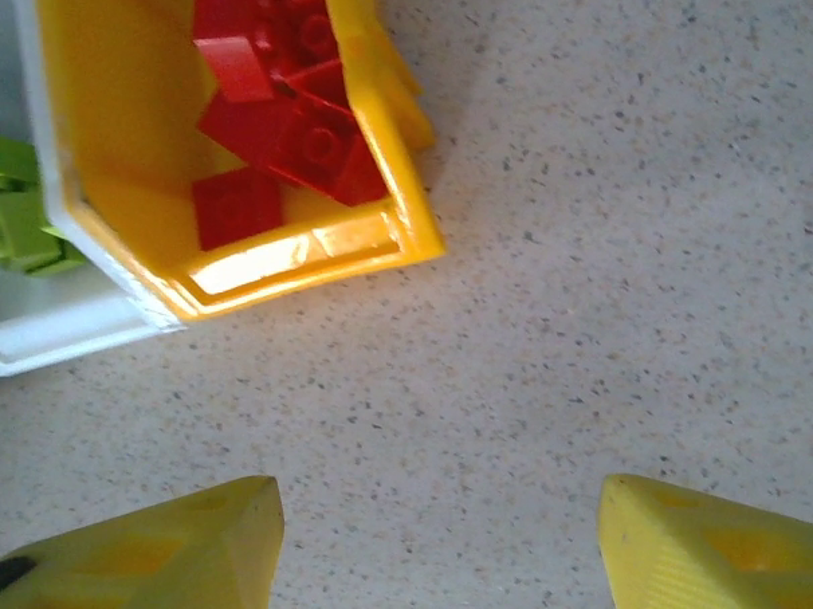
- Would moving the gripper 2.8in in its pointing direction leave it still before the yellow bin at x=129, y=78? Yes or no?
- yes
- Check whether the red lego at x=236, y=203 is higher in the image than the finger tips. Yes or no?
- yes
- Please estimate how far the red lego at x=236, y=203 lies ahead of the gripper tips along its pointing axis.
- 6.0in
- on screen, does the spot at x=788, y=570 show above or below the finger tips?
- below
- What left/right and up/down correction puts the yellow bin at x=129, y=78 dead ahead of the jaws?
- 5.0in to the left, then 2.5in up
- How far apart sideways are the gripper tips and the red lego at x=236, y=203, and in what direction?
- 3.4in to the left
